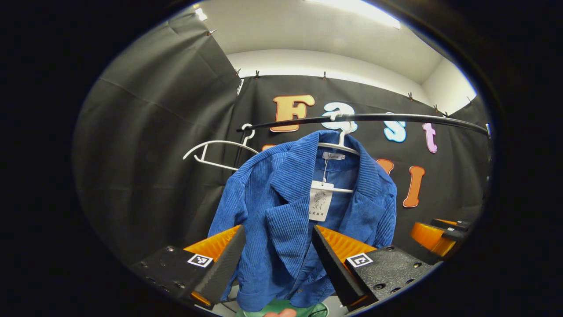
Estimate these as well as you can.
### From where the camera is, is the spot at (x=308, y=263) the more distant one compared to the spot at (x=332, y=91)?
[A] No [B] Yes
A

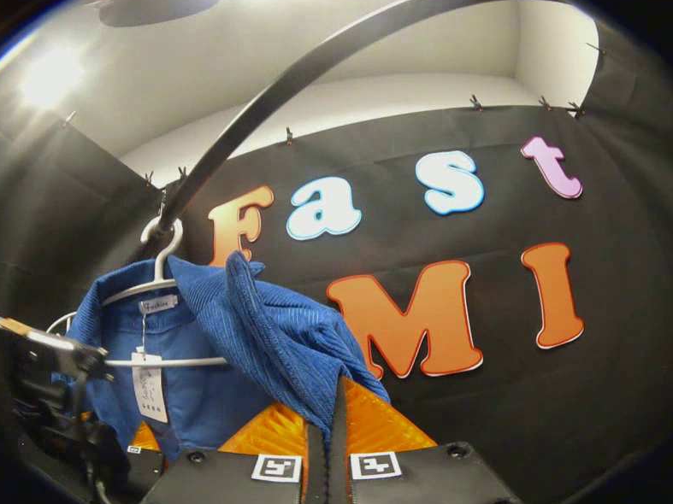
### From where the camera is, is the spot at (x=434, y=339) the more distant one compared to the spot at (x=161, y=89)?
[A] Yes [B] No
B

